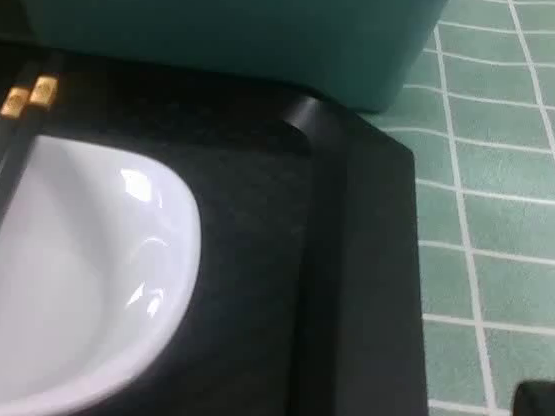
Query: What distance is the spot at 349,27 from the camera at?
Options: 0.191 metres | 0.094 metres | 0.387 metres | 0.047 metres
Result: 0.387 metres
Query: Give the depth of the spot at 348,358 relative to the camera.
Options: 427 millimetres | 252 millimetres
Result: 252 millimetres
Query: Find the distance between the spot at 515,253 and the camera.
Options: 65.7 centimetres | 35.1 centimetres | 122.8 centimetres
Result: 35.1 centimetres
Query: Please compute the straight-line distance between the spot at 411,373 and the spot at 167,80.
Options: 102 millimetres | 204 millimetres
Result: 204 millimetres
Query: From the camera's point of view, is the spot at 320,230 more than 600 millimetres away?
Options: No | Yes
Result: No
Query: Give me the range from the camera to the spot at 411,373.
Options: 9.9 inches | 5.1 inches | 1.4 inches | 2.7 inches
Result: 9.9 inches
